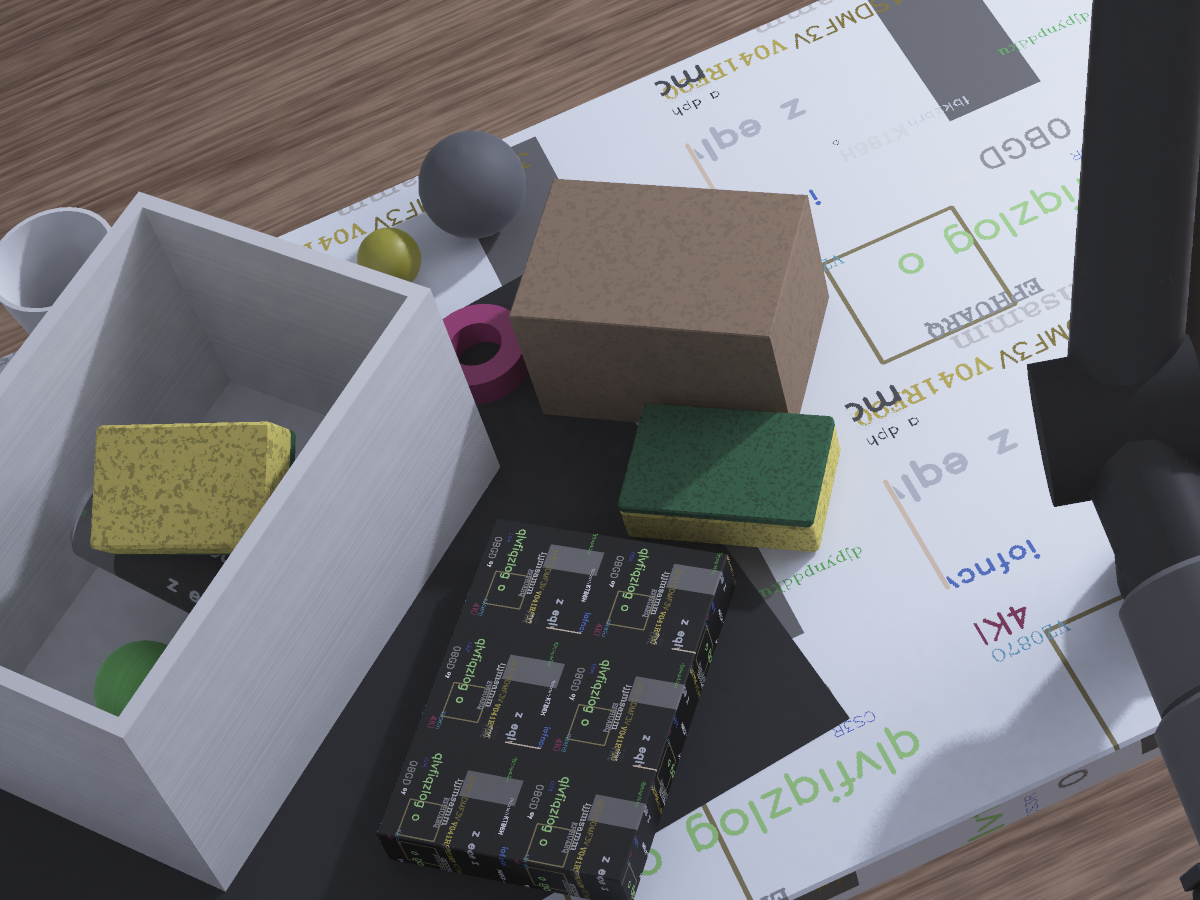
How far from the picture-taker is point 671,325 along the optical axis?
1.581 metres

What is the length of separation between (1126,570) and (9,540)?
74.9 centimetres

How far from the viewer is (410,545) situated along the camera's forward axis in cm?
160.2

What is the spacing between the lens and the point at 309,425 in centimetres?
171.1

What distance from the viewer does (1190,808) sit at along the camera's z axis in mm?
1028

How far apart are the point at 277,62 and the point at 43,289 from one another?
1.139 m

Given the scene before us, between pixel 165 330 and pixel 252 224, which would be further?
pixel 252 224

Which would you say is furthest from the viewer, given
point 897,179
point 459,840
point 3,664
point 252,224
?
point 252,224

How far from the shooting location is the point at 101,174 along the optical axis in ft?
9.265

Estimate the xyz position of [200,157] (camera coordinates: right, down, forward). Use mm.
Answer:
(-395, -289, 2811)

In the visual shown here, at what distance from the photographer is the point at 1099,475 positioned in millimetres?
1075

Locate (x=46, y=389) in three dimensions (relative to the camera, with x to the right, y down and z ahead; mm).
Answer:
(-308, -34, 1584)

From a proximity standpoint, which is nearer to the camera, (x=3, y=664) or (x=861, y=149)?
(x=3, y=664)

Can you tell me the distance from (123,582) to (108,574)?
12 millimetres

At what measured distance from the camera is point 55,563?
1.642m

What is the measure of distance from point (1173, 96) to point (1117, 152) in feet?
0.094

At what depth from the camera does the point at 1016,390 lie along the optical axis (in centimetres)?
162.9
